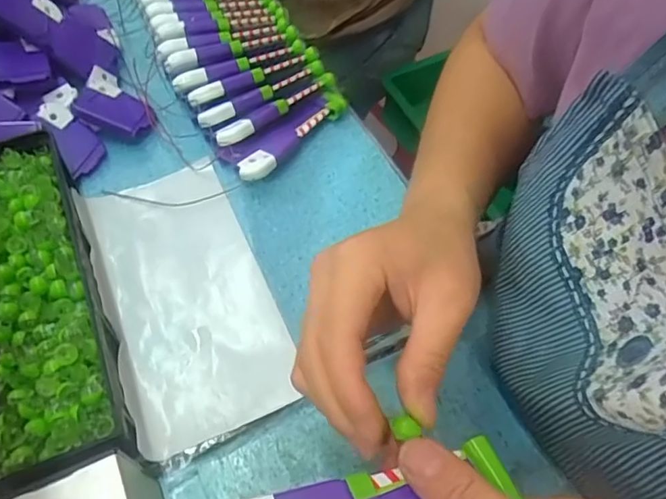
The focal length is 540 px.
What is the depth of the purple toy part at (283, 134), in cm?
42.8
